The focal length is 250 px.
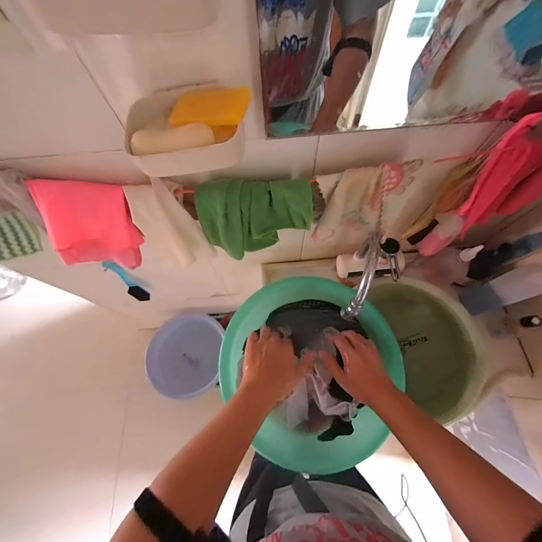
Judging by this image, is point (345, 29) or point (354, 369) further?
point (345, 29)

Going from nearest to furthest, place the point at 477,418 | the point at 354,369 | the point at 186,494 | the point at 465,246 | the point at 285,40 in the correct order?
1. the point at 186,494
2. the point at 354,369
3. the point at 465,246
4. the point at 285,40
5. the point at 477,418

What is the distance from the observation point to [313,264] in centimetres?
69.3

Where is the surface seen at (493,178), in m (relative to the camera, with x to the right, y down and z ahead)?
(0.326, -0.135, 0.362)

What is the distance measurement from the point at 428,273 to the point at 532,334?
0.775 feet

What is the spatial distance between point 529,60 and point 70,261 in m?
0.840

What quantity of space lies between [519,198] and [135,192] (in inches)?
23.58

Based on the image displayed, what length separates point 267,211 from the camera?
0.386 meters

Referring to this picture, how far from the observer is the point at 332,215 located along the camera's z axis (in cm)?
39.4

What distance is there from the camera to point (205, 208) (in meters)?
0.379

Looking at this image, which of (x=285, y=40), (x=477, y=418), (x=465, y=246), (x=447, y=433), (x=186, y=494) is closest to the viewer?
(x=186, y=494)

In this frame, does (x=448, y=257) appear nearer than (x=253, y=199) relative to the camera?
No

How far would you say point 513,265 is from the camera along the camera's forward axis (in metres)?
0.567

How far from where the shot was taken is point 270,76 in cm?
67.0

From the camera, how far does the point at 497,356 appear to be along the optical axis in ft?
1.942

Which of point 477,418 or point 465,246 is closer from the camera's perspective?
point 465,246

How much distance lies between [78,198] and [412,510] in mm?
959

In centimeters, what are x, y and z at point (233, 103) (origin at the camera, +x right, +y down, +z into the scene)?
(-3.7, -16.6, 24.4)

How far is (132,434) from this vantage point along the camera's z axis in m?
1.206

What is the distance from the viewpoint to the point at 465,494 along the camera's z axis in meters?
0.299

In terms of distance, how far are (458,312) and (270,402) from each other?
1.382 feet

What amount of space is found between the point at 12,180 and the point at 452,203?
68.7 cm

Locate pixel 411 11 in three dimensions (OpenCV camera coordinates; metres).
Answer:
(0.640, -1.185, 1.126)
